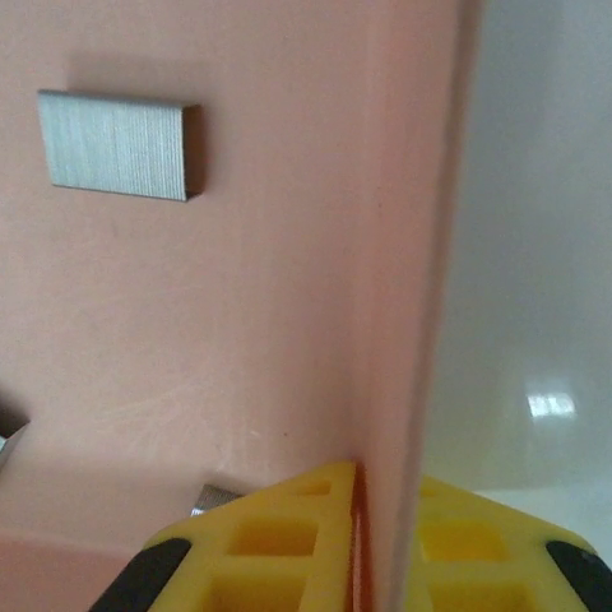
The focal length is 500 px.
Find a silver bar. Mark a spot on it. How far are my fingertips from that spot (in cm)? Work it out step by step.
Where the fingertips would meet: pixel (366, 485), depth: about 9.4 cm
Silver bar: pixel (120, 145), depth: about 7.2 cm
Ahead = object depth - fingertip depth = 7.2 - 9.4 = -2.2 cm
Right of the fingertips: about -3.6 cm
Down from the fingertips: about -5.7 cm
Distance = sqrt(ahead^2 + right^2 + down^2) = sqrt((-2.2)^2 + (-3.6)^2 + (-5.7)^2) = 7.1 cm
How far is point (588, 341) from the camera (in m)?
0.077
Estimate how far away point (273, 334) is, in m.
0.089
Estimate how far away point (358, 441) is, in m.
0.093
